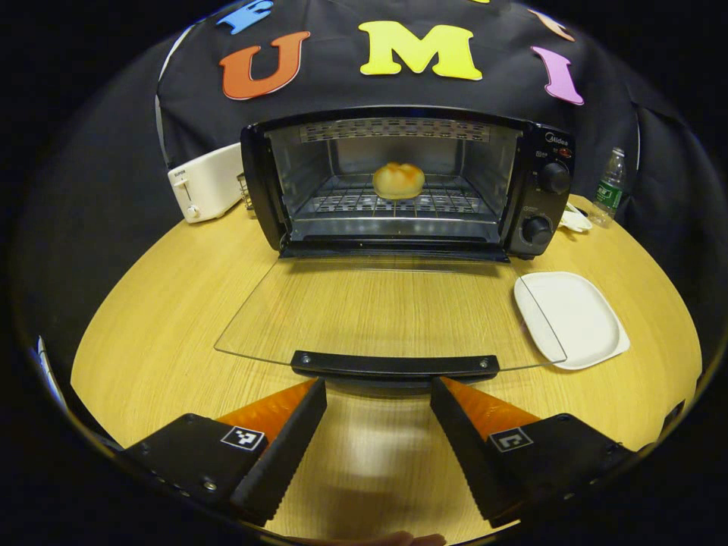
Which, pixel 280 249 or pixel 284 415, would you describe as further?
pixel 280 249

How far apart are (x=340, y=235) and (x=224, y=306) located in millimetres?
159

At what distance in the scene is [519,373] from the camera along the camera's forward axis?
0.480 ft

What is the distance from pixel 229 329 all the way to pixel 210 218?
1.098 feet

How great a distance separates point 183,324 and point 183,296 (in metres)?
0.057

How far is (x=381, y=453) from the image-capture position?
11.7cm

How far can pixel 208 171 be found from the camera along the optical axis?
35.3cm

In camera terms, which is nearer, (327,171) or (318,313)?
(318,313)

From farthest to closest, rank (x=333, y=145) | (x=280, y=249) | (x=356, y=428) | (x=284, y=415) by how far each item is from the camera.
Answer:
1. (x=333, y=145)
2. (x=280, y=249)
3. (x=356, y=428)
4. (x=284, y=415)

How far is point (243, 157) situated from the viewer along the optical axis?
19.0cm

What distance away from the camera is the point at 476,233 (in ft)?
0.776

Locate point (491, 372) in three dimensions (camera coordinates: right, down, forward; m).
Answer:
(0.080, 0.072, 0.127)

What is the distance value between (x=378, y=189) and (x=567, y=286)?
0.845 feet

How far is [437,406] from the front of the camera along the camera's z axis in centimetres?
11.7

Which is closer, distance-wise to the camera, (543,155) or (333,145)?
(543,155)

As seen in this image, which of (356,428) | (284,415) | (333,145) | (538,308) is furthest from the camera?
(333,145)

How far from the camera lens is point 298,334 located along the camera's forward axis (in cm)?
20.3

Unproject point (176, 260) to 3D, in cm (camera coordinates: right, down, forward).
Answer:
(-33.1, -2.7, 33.0)

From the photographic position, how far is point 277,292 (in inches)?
9.78

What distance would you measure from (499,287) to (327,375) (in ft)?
0.621

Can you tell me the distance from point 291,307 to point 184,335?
139 mm

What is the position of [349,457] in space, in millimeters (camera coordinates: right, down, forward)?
(-14, 138, 116)

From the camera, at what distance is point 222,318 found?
224 mm
